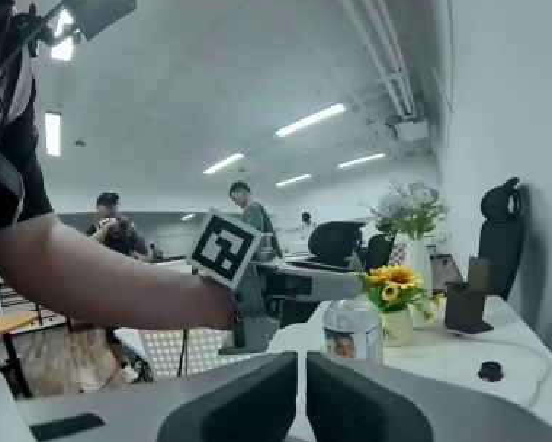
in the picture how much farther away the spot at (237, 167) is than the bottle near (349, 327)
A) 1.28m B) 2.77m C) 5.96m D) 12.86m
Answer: C
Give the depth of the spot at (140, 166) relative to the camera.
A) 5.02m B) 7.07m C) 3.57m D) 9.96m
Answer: A
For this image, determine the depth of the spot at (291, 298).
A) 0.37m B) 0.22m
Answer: B
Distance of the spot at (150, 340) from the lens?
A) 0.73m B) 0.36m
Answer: B
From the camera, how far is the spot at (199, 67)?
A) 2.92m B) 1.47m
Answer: A
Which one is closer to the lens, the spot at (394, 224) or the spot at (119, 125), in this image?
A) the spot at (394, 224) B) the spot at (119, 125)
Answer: A
